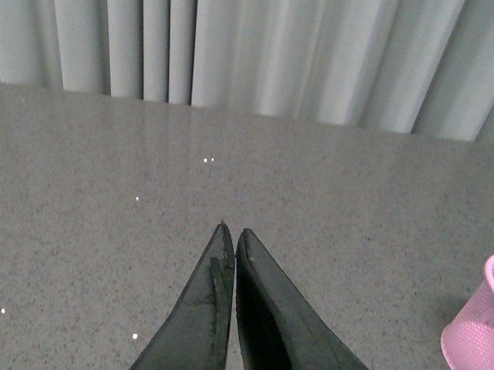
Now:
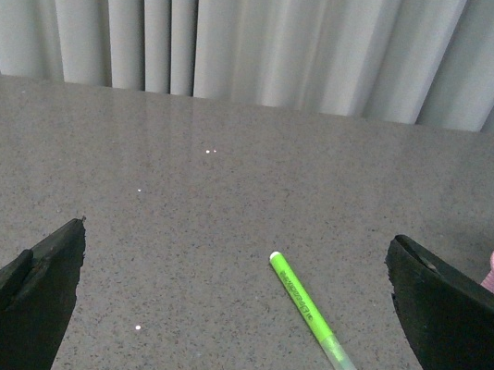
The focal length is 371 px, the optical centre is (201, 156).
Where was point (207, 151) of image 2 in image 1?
[205, 159]
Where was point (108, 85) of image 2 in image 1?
[107, 93]
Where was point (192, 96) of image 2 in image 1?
[191, 104]
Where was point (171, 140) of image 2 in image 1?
[169, 148]
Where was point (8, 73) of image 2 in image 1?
[8, 81]
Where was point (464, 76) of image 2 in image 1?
[459, 86]
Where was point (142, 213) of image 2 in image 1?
[139, 221]
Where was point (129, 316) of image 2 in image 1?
[127, 325]
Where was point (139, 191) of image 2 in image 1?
[137, 199]
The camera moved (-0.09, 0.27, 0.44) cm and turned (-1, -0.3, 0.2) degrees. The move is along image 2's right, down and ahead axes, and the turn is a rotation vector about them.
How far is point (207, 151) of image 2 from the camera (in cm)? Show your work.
Match in image 1: (205, 159)
Lens distortion: small
Corrected for the turn = (205, 159) rotated by (1, 0.3, -0.2) degrees = (207, 153)
Parallax in y = 153 - 151 = 2 px, too small to triangulate
Depth by eye ≈ 56.4 cm
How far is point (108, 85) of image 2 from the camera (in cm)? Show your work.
Match in image 1: (107, 93)
Lens distortion: small
Corrected for the turn = (107, 93) rotated by (1, 0.3, -0.2) degrees = (109, 87)
Parallax in y = 87 - 85 = 2 px, too small to triangulate
Depth by eye ≈ 76.8 cm
